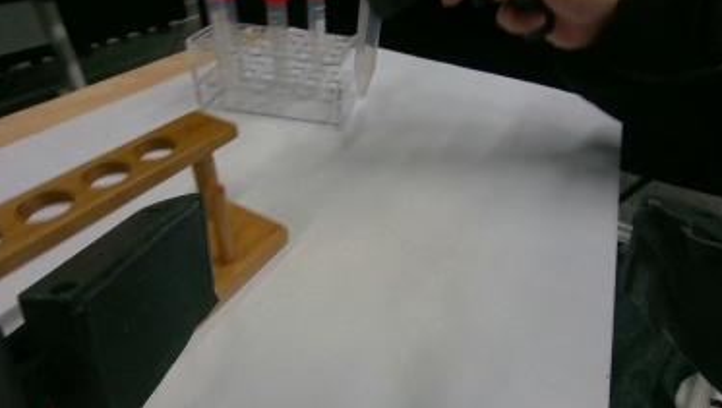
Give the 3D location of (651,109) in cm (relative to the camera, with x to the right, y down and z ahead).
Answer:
(24.8, -8.1, 34.4)

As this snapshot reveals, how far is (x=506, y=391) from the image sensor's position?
8.78 inches

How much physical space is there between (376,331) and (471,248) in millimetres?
101

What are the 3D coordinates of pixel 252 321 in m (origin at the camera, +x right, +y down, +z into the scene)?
(-0.064, 0.070, 0.253)

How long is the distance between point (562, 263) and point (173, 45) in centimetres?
241.4

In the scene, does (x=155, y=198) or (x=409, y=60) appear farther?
(x=409, y=60)

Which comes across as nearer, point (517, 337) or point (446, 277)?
point (517, 337)

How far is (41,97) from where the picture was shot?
5.624 ft

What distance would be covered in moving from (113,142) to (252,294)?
234 mm

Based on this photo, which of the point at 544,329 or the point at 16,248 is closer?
the point at 16,248

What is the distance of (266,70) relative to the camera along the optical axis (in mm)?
419

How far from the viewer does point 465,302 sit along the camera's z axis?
0.880ft

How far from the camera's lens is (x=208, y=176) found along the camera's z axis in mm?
273

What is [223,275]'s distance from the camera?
0.260m

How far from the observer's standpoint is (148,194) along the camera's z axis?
1.111 feet

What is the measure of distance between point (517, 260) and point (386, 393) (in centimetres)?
13.9

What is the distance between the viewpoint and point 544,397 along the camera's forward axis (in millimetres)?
220

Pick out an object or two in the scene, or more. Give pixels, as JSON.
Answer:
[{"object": "clear rack", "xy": [277, 78]}, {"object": "wooden rack", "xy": [113, 180]}]
